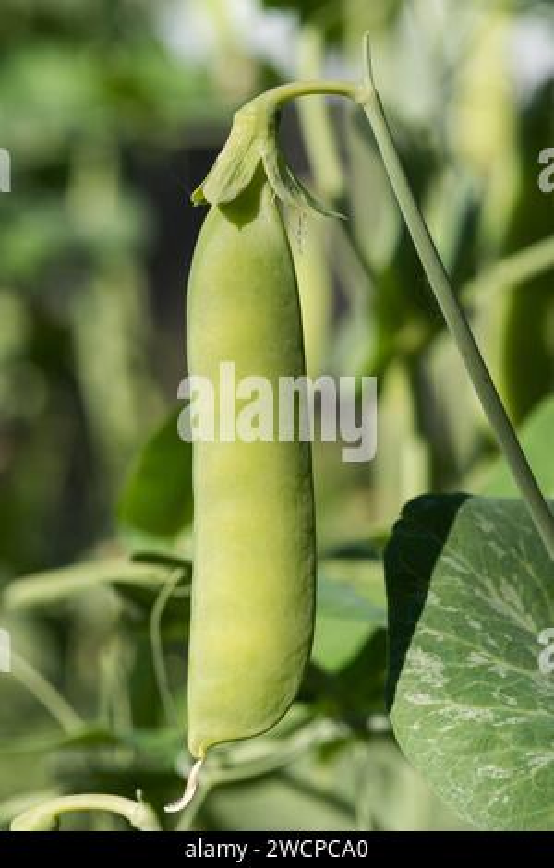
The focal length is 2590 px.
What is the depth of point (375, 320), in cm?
45.6
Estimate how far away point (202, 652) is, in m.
0.316
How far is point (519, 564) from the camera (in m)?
0.339
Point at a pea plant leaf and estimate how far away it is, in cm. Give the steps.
Location: (159, 488)
Edge pixels: (148, 543), (176, 409)
Span in pixels = √((176 − 148)² + (543 − 409)²) = 137 px
Actual span ≈ 2.3 cm
Distance = focal length × actual span / span in pixels = 2590 × 2.3 / 137 = 43.5 cm
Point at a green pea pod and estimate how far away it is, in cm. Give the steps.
Location: (248, 484)
Edge pixels: (248, 734), (259, 168)
Span in pixels = √((259 − 248)² + (734 − 168)²) = 566 px
Actual span ≈ 6.8 cm
Distance = focal length × actual span / span in pixels = 2590 × 6.8 / 566 = 31.1 cm
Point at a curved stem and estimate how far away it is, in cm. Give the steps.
Location: (85, 804)
Edge pixels: (12, 822), (150, 809)
Span in pixels = √((150 − 12)² + (822 − 809)²) = 139 px
Actual span ≈ 1.8 cm
Distance = focal length × actual span / span in pixels = 2590 × 1.8 / 139 = 33.5 cm
